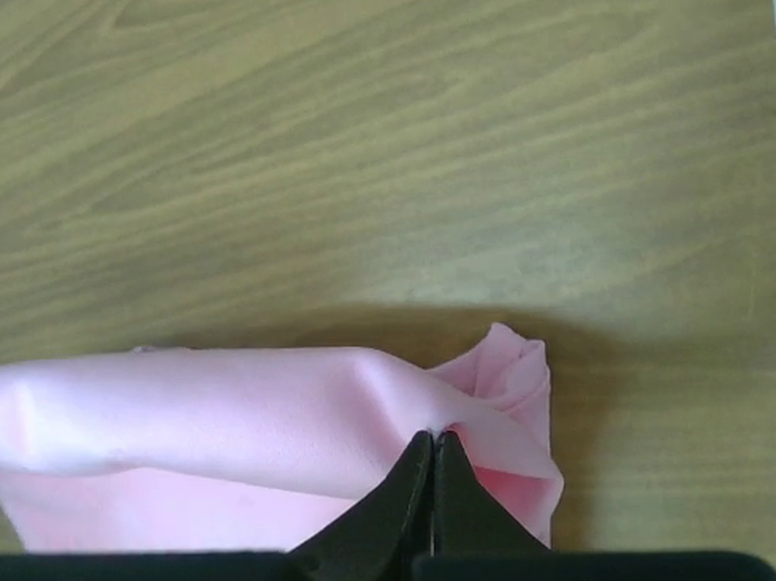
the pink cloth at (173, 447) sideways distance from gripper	80 millimetres left
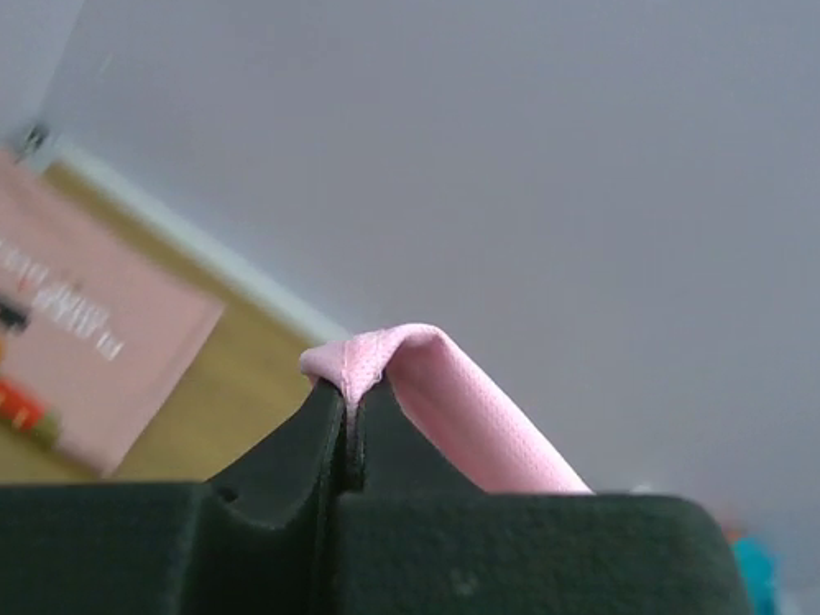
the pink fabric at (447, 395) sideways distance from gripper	22 millimetres right
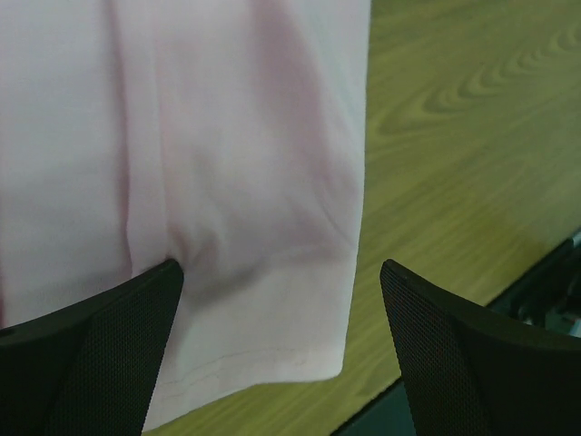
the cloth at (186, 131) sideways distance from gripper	35 millimetres left
